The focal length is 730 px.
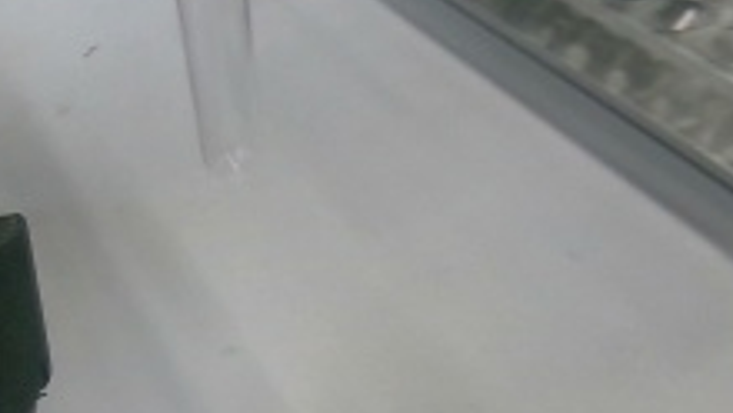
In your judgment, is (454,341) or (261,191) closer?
(454,341)

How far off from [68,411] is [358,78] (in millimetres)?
170

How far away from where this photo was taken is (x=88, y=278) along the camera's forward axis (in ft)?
0.80

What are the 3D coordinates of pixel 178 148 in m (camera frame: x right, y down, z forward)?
(-0.074, -0.023, 0.285)

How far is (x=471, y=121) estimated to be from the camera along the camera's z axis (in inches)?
11.03

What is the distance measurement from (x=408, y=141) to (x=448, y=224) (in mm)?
44

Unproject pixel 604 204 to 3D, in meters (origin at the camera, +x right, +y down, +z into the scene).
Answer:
(0.080, 0.000, 0.247)

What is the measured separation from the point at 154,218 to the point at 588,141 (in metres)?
0.16

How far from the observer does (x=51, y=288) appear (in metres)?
0.24

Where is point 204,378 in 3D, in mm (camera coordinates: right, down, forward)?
(-49, 52, 215)

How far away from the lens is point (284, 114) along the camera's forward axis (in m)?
0.29

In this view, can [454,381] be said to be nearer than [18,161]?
Yes

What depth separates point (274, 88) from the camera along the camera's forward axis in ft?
1.00

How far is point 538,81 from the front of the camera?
29.2cm

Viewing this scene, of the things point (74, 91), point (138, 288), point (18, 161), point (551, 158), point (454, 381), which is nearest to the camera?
point (454, 381)

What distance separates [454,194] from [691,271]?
80 millimetres

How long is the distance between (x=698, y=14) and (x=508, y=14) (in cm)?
8.3

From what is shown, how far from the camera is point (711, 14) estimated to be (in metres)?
0.23

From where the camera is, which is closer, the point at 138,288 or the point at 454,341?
the point at 454,341

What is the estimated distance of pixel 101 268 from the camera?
24.7 centimetres

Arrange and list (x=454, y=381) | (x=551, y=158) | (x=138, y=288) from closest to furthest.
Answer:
1. (x=454, y=381)
2. (x=138, y=288)
3. (x=551, y=158)

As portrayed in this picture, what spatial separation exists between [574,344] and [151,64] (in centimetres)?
21.8

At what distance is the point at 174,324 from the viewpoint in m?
0.23
